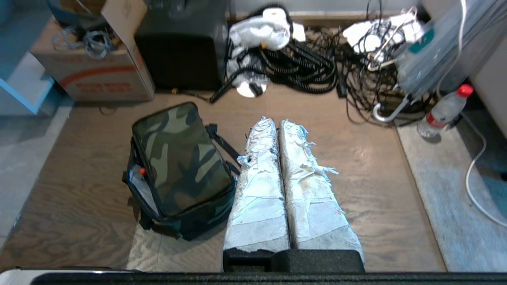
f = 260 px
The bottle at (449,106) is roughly 6cm across.
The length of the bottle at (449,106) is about 21cm.
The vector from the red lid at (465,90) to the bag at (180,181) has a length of 79cm.
